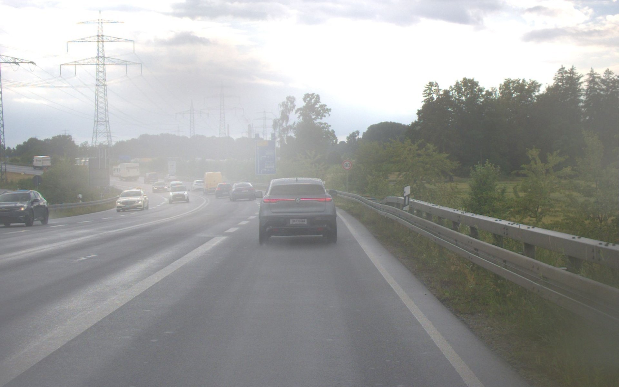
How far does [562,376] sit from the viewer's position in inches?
335

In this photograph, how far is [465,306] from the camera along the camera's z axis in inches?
499

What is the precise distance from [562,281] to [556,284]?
0.17m

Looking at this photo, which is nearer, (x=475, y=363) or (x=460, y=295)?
(x=475, y=363)

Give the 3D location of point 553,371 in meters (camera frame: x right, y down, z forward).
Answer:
(1.92, 1.41, 8.60)

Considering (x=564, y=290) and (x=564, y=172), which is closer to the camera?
(x=564, y=290)

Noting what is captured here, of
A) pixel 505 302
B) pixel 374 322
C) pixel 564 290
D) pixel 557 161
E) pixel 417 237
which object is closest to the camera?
pixel 564 290

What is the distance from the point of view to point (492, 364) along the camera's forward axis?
28.8ft

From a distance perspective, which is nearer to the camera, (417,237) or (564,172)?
(417,237)

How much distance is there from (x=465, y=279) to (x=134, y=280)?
15.9ft

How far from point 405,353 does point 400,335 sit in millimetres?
995

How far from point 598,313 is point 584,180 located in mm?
44199

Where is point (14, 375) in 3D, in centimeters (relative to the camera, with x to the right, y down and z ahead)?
(-220, 139, 831)

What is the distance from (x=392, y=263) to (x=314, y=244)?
18.8 ft

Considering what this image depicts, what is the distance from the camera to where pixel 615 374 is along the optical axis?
8.36 meters

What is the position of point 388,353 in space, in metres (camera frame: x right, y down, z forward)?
(0.69, 1.39, 9.45)

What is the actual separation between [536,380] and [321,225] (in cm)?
1541

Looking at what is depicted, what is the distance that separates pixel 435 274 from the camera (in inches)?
678

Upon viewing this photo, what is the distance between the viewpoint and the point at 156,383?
26.4ft

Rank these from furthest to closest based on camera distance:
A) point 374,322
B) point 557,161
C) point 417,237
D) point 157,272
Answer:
point 557,161 > point 417,237 > point 157,272 > point 374,322

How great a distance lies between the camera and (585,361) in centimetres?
873

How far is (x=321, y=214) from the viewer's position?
23693mm

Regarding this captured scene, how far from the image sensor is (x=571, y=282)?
29.0 feet
